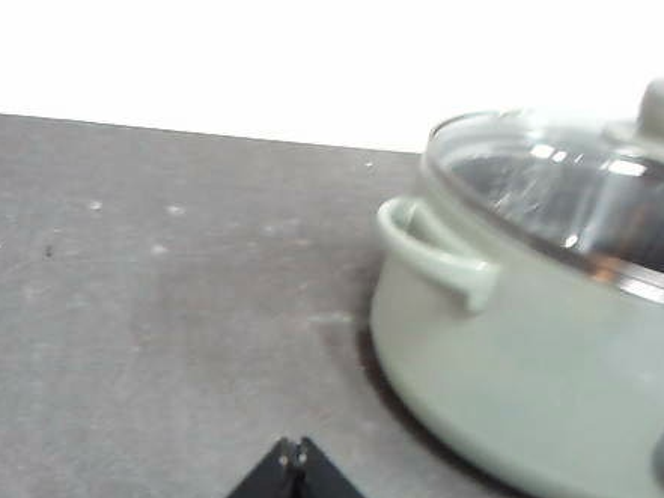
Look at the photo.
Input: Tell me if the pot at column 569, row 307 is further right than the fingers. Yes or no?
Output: Yes
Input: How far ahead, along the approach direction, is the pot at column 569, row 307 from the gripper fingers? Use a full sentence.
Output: Along the gripper's pointing direction, the pot at column 569, row 307 lies ahead of the fingertips by 158 millimeters.
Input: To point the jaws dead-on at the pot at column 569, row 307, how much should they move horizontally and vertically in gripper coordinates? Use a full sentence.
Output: The alignment correction needed for the pot at column 569, row 307 in the tool frame is 116 millimeters right and 23 millimeters down.
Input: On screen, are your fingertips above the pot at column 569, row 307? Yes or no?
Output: No.
